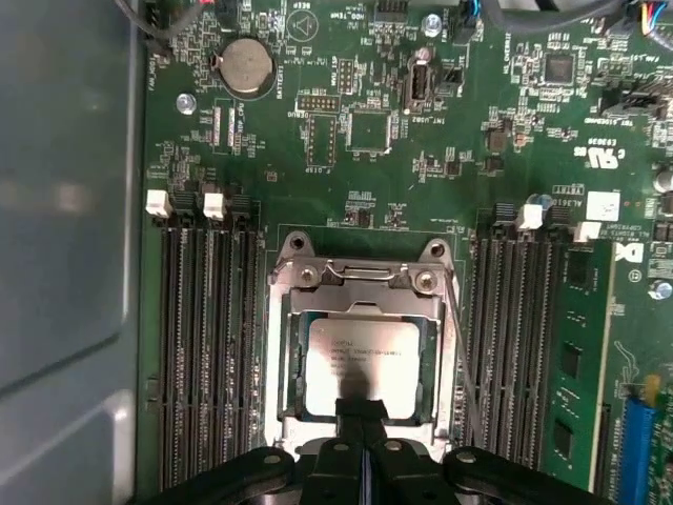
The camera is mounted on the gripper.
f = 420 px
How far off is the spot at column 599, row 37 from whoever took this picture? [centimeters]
Around 16.6 cm
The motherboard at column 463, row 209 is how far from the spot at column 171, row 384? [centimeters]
Around 13.9 cm
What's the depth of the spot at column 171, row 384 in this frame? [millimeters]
Around 170 mm
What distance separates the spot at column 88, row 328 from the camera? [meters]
Around 0.140 m
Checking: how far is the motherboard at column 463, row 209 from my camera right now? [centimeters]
Around 16.9 cm
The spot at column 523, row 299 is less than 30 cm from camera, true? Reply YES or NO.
YES
